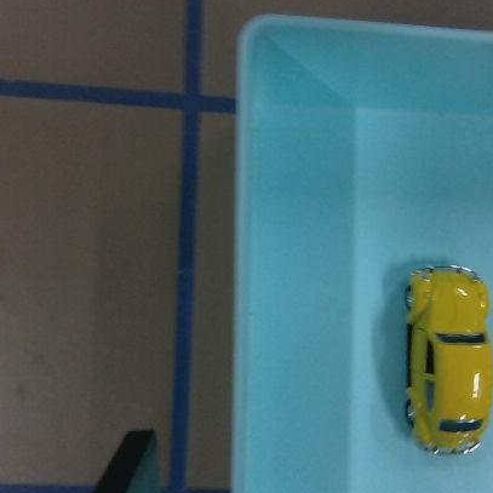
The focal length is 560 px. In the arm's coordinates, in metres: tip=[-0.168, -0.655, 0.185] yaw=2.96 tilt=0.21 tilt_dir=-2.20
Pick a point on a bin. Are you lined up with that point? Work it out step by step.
Bin: pixel (293, 309)
Where the gripper would land: (277, 361)
Offset right in the picture ≈ 0.010 m
Offset up in the picture ≈ 0.032 m
Picture right, in the arm's axes = (cos(yaw), sin(yaw)) = (cos(2.96), sin(2.96)) = (-0.984, 0.181)
Picture up, in the arm's axes = (-sin(yaw), cos(yaw)) = (-0.181, -0.984)
Move = offset right · picture right + offset up · picture up = 0.010 · (-0.984, 0.181) + 0.032 · (-0.181, -0.984) = (-0.016, -0.030) m
New position = tip + move = (-0.168, -0.655) + (-0.016, -0.030) = (-0.184, -0.685) m
Distance to move = √((-0.016)² + (-0.030)²) = 0.034 m
Lined up (within 0.02 m)? 0.034 ≥ 0.02, so no
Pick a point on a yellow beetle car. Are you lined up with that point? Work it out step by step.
Yellow beetle car: pixel (448, 361)
Where the gripper would land: (277, 361)
Offset right in the picture ≈ 0.091 m
Offset up in the picture ≈ 0.003 m
Picture right, in the arm's axes = (cos(yaw), sin(yaw)) = (cos(2.96), sin(2.96)) = (-0.984, 0.181)
Picture up, in the arm's axes = (-sin(yaw), cos(yaw)) = (-0.181, -0.984)
Move = offset right · picture right + offset up · picture up = 0.091 · (-0.984, 0.181) + 0.003 · (-0.181, -0.984) = (-0.090, 0.014) m
New position = tip + move = (-0.168, -0.655) + (-0.090, 0.014) = (-0.258, -0.641) m
Distance to move = √((-0.090)² + 0.014²) = 0.091 m
Lined up (within 0.02 m)? 0.091 ≥ 0.02, so no
